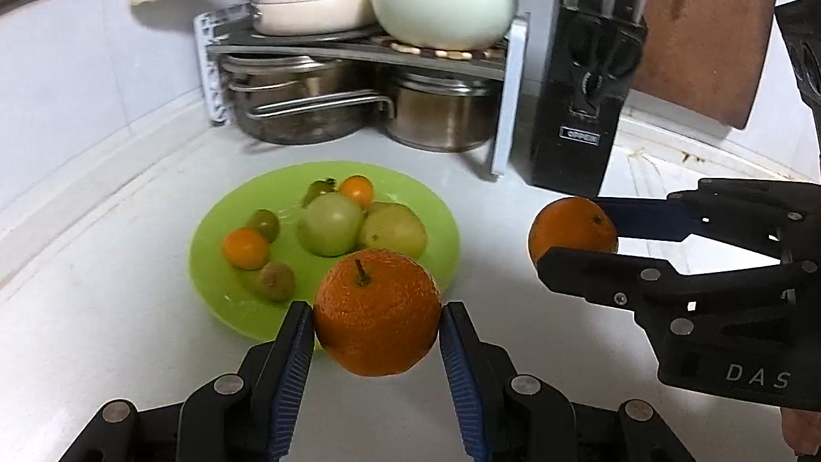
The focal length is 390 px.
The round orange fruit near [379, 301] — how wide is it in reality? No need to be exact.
4 centimetres.

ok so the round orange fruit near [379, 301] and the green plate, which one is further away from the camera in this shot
The green plate.

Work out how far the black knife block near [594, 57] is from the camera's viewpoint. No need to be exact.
29 centimetres.

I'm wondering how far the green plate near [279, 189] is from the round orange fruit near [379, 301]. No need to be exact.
29 centimetres.

